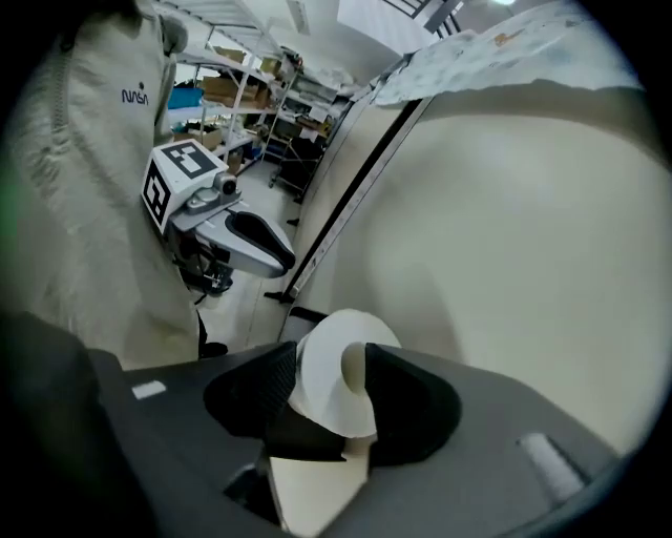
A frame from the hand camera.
the surface at x=278, y=182 z-depth: 239.3 cm
the surface at x=214, y=322 depth from viewpoint: 91.6 cm
depth gap the surface at x=279, y=197 vs the surface at x=422, y=176: 194.1 cm
the surface at x=457, y=179 z-depth: 15.5 cm
nearer of the surface at x=360, y=183 and the surface at x=423, y=197: the surface at x=423, y=197
